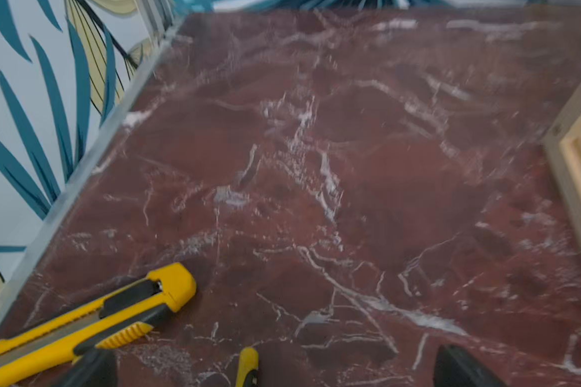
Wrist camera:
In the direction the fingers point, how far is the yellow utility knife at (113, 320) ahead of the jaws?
Approx. 8.8 centimeters.

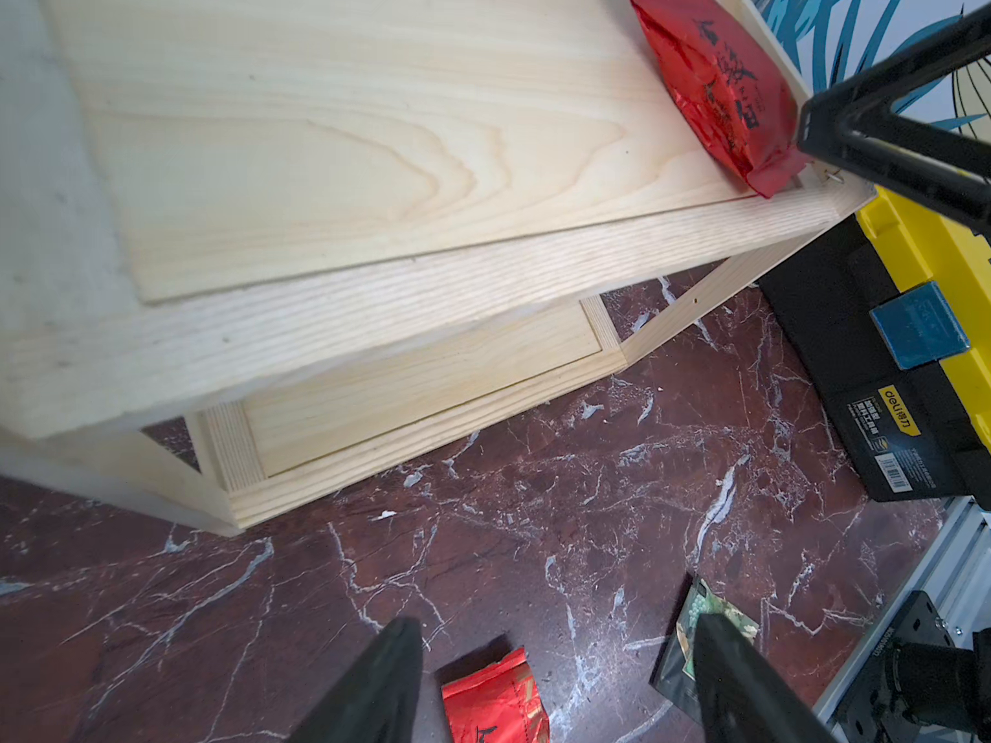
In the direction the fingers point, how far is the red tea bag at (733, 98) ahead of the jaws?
Approx. 14.4 centimeters.

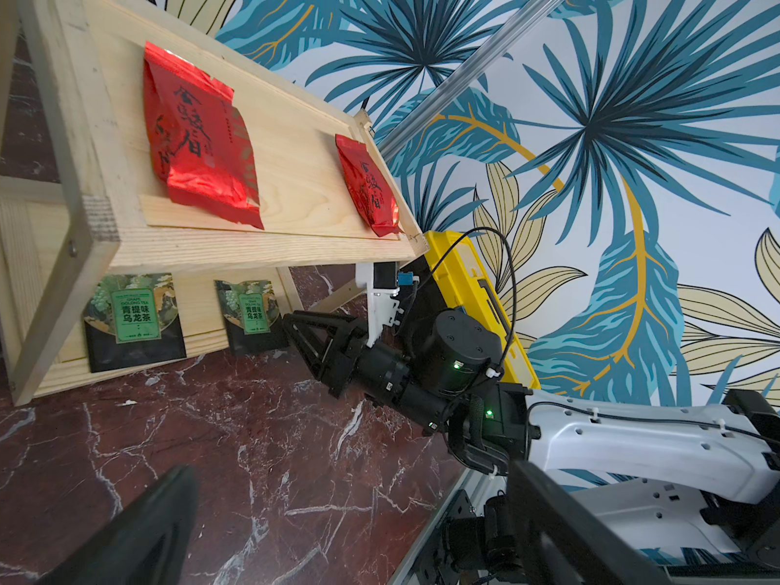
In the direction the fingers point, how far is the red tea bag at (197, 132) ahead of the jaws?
Approx. 13.2 centimeters.

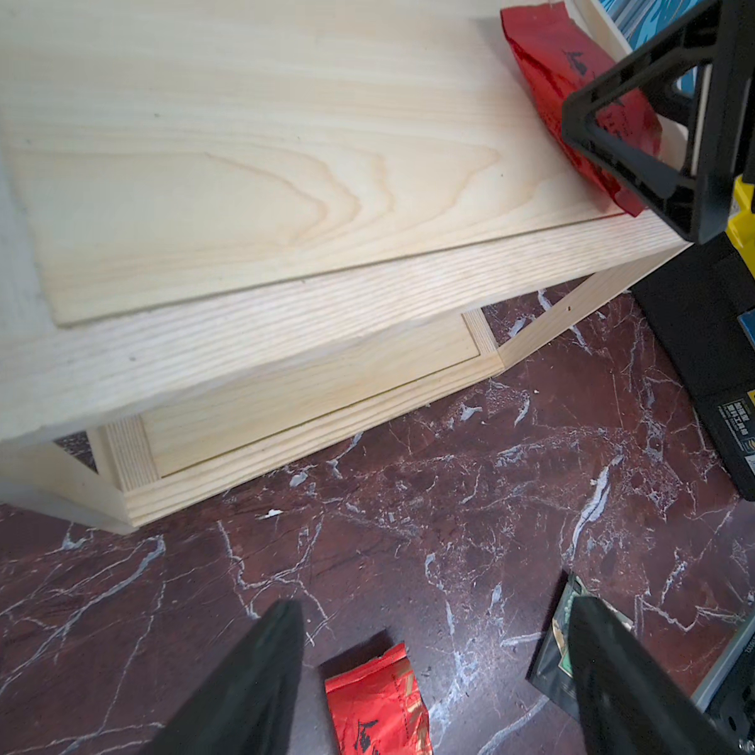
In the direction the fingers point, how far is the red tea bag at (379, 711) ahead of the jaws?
Approx. 8.5 centimeters.

